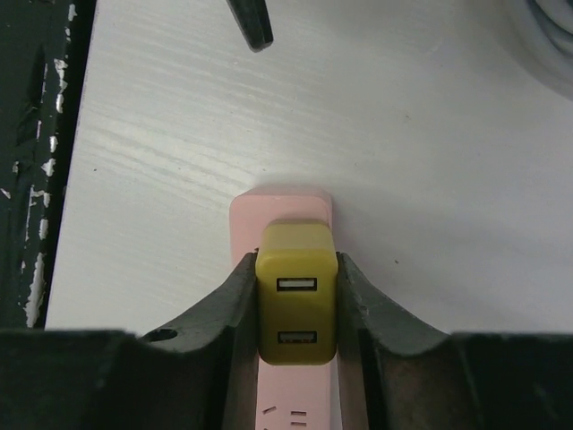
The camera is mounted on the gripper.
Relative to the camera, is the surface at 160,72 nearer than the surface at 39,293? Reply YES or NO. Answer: YES
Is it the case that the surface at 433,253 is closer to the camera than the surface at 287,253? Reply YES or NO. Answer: NO
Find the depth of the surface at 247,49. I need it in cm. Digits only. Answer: 17.6
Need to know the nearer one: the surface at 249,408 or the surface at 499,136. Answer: surface at 249,408
